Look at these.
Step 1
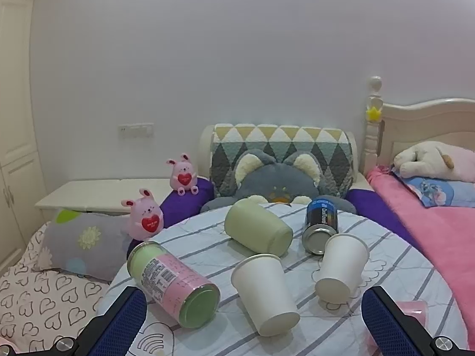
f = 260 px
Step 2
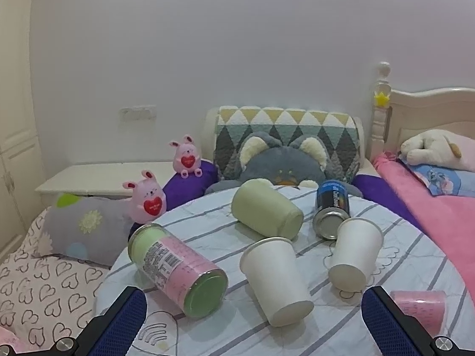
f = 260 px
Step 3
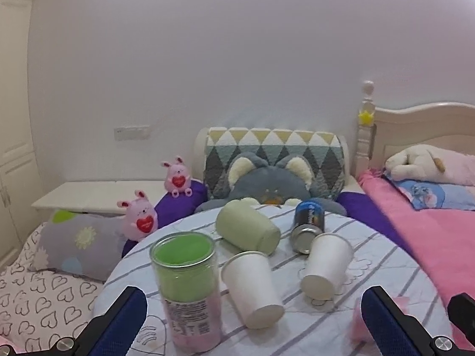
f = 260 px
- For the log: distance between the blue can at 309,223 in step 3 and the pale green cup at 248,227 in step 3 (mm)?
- 106 millimetres
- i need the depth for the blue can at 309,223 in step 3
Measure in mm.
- 446 millimetres
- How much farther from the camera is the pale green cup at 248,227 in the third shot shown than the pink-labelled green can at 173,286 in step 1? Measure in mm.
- 159 millimetres
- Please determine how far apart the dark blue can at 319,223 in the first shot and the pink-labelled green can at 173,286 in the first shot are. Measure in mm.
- 255 millimetres
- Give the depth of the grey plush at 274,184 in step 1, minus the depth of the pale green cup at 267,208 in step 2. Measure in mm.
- 636 millimetres
